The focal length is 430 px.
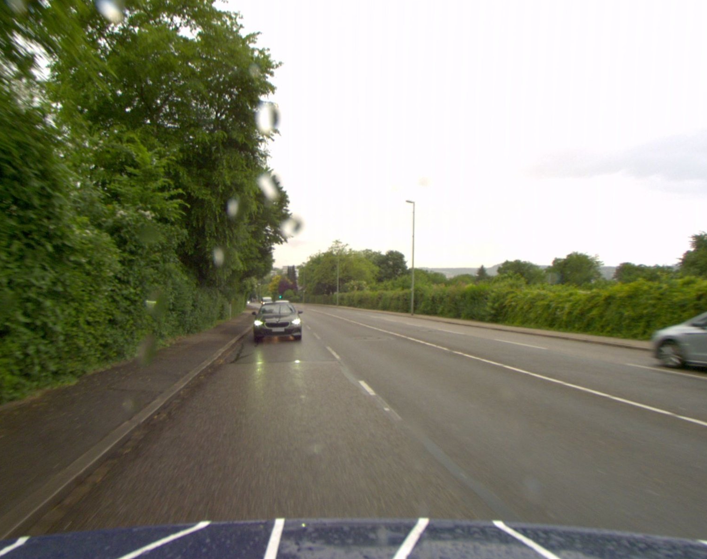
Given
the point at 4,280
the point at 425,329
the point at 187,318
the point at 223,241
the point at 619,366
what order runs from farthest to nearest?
1. the point at 425,329
2. the point at 223,241
3. the point at 187,318
4. the point at 619,366
5. the point at 4,280

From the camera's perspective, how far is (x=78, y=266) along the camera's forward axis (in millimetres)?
6807

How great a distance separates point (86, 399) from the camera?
5915 millimetres

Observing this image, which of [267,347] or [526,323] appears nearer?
[267,347]

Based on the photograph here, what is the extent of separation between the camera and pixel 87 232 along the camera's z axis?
779cm

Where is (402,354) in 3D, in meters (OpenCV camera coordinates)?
(1.29, 2.21, 12.84)

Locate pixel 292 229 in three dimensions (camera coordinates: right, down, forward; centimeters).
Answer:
(-552, -428, 3626)

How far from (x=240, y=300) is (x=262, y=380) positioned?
100 feet

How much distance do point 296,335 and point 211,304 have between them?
16.4ft

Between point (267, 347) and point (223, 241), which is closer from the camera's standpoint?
point (267, 347)

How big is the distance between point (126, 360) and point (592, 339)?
17122mm

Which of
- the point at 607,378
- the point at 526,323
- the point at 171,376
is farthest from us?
the point at 526,323

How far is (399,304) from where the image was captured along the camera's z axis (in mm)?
48739

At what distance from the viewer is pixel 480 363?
1102 cm

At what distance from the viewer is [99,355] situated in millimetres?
7717

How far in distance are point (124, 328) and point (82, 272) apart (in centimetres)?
281

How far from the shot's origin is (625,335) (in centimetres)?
1807

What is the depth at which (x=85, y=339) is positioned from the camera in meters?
6.96

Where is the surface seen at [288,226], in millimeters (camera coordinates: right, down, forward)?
(-6033, -4603, 36935)

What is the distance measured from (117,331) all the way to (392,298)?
4428 cm

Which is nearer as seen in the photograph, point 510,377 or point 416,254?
point 510,377

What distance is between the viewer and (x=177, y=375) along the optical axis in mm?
8377

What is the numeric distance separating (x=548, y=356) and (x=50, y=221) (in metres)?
12.3
